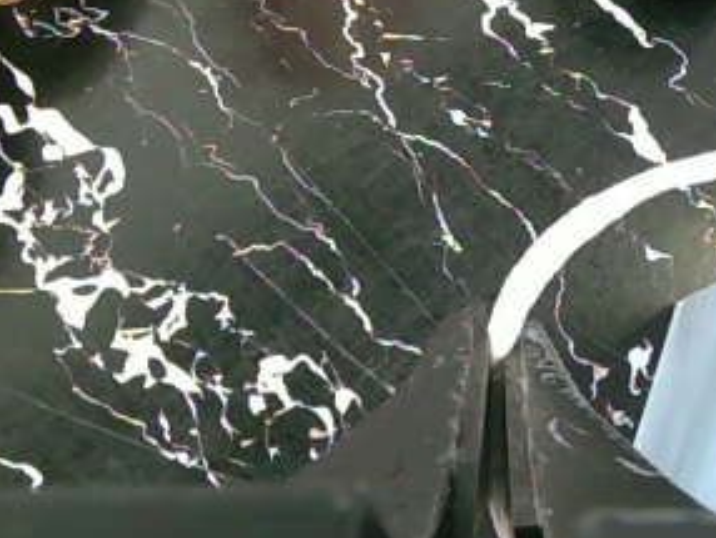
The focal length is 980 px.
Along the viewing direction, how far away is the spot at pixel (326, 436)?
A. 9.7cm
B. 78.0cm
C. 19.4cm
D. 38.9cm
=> A
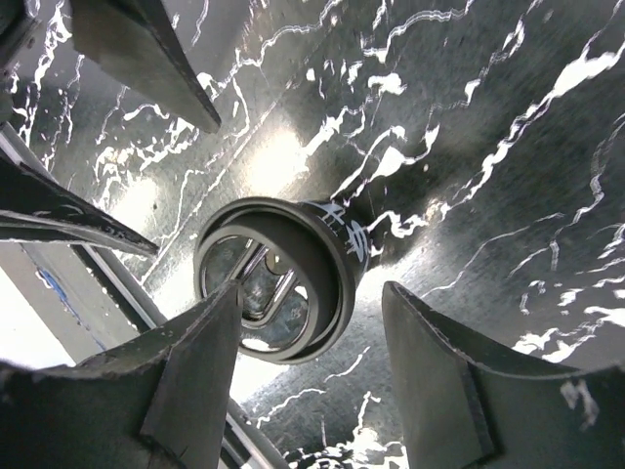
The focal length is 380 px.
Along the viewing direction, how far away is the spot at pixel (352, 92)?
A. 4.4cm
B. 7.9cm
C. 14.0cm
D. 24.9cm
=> D
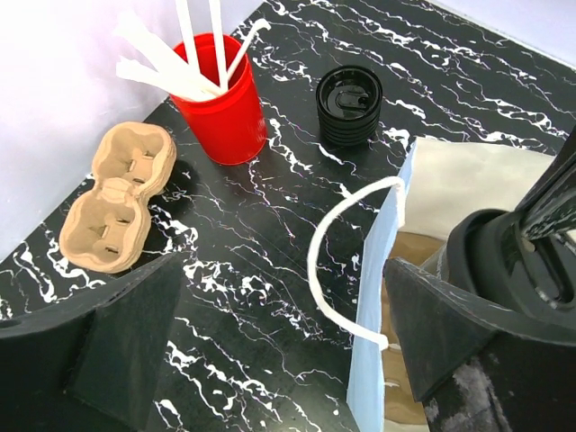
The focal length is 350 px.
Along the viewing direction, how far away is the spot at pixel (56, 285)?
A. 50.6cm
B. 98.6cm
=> A
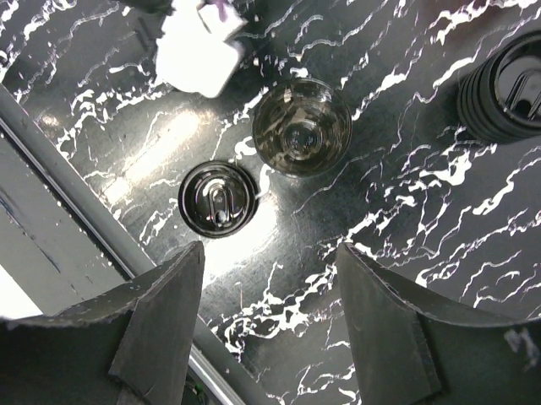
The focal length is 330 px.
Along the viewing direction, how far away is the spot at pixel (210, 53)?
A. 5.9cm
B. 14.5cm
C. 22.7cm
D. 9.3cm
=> C
